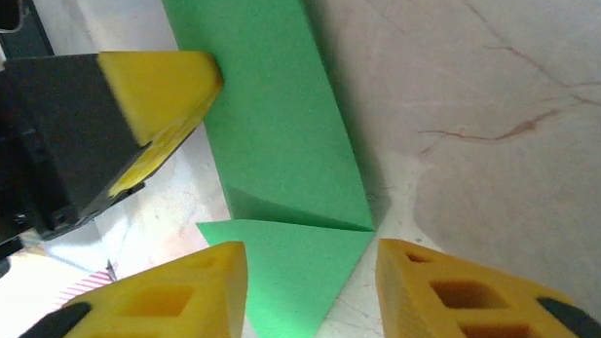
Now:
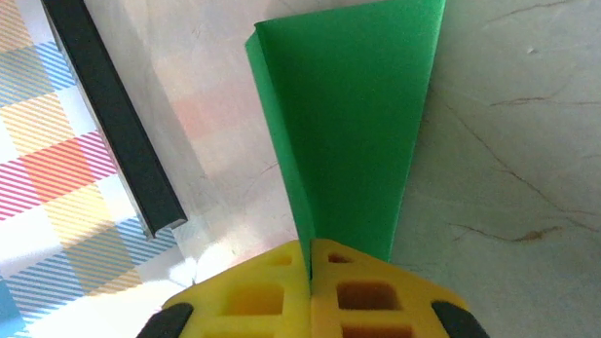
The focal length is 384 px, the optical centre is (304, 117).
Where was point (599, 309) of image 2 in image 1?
[589, 206]
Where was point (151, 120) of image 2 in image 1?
hidden
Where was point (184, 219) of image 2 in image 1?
hidden
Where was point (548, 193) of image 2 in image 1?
[552, 66]
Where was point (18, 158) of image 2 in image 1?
out of view
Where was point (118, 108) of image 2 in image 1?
[36, 56]
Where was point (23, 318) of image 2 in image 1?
out of view
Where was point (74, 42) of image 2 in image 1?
out of view
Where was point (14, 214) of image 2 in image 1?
out of view
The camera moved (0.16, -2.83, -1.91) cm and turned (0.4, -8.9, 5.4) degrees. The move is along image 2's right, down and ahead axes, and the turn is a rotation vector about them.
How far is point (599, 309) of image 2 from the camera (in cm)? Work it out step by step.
Match in image 1: (589, 206)
Lens distortion: small
Corrected for the turn = (589, 206) rotated by (-0.4, 8.9, -5.4) degrees = (704, 188)
Parallax in y = 188 - 309 = -121 px
Pixels from centre = 188 - 117 = 71 px
Depth = (focal length * move down - pixels from centre * move ahead) / parallax = (384 * (-2.83) - 71 * (-1.91)) / (-121) = (-1086.72 - (-135.61)) / (-121) = -951.11 / (-121) = 7.9 cm
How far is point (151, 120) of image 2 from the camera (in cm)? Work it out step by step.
Match in image 1: hidden, so can't triangulate
Depth by eye ≈ 41.2 cm
